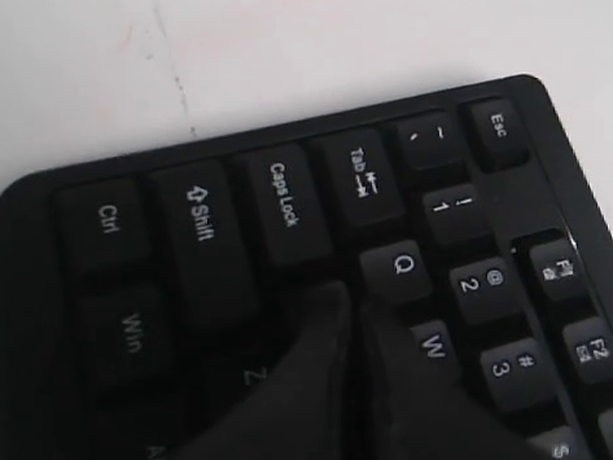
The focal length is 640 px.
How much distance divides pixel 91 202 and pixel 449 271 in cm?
8.0

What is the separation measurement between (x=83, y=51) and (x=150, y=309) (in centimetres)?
7.7

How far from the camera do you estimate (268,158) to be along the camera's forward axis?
0.483 ft

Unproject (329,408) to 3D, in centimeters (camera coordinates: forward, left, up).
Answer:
(7.8, -0.3, -2.1)

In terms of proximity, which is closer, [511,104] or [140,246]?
[140,246]

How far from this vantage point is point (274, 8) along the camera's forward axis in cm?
18.2

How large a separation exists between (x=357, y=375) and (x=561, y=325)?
0.062m

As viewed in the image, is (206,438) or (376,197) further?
(376,197)

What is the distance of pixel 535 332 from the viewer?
0.473 ft

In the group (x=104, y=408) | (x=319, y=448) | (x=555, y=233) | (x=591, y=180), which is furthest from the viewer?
(x=591, y=180)

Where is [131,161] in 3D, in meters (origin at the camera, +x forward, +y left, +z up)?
(0.148, 0.040, 0.016)

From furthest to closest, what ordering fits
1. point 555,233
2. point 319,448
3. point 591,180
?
point 591,180 > point 555,233 > point 319,448

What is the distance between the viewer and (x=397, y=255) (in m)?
0.143

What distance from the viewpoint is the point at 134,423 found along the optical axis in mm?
129

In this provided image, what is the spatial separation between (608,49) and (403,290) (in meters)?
0.116

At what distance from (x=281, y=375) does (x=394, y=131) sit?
8.3 cm

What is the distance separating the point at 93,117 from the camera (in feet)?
0.541

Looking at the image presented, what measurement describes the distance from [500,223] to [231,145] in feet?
0.220

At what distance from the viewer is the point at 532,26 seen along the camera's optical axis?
0.637ft

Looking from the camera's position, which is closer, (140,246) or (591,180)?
(140,246)

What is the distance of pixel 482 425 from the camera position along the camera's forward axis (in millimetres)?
73

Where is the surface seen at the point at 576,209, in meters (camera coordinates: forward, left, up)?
(0.155, -0.067, 0.005)

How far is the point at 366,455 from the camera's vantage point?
10.0 cm
